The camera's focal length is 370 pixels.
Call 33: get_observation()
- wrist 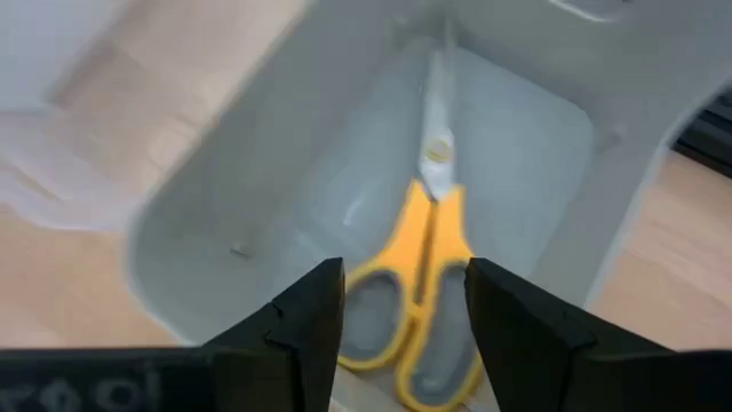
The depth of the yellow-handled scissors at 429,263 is 15.7 cm.
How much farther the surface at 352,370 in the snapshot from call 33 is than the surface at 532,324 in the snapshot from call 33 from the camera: 8.6 cm.
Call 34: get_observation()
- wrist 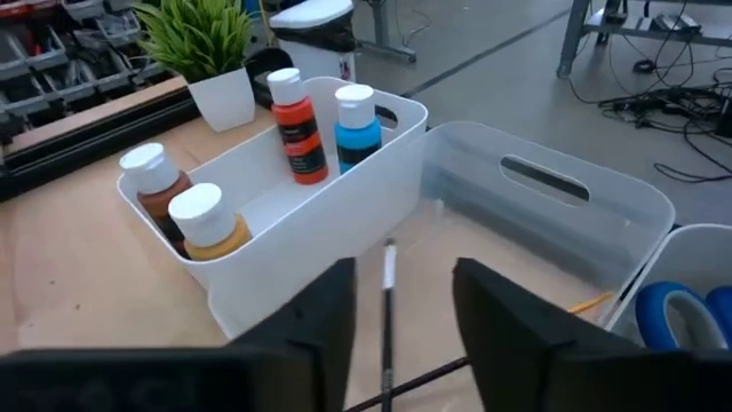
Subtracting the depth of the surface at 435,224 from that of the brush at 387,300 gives -4.8 cm.
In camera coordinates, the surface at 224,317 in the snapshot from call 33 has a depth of 13.3 cm.
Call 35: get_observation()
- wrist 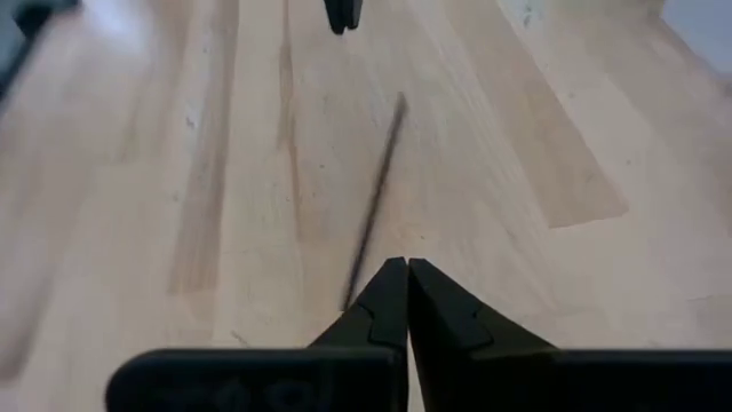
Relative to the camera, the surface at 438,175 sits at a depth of 22.5 cm.
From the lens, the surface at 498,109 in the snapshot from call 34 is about 208.7 cm away.
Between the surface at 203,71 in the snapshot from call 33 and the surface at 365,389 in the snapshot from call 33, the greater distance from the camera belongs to the surface at 203,71 in the snapshot from call 33.
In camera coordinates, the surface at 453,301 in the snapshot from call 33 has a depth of 17.3 cm.
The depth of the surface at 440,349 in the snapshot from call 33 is 16.9 cm.
